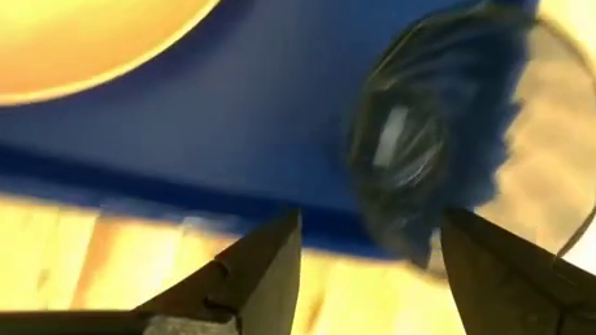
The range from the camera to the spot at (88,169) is 220 mm.
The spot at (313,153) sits 231 mm from the camera.
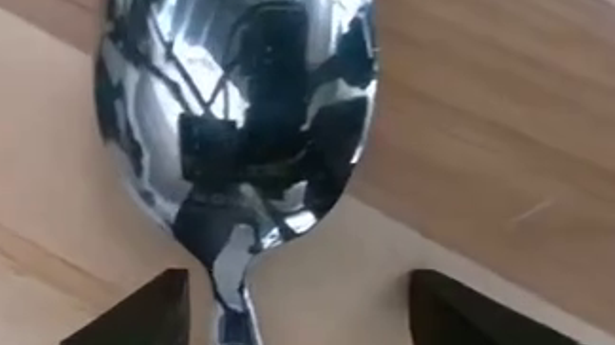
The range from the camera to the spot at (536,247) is 103 mm.
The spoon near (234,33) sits 81 mm from the camera.
